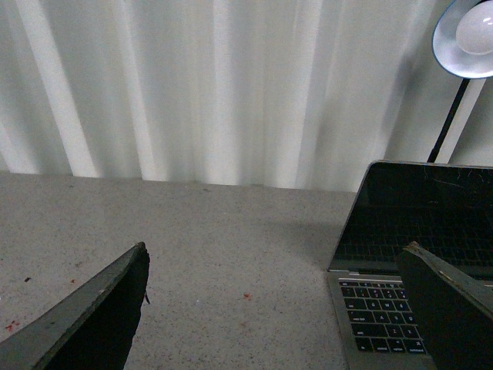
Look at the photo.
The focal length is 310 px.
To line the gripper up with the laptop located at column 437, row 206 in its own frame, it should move 209 millimeters right and 121 millimeters down.
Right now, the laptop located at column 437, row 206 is 322 millimeters from the gripper tips.
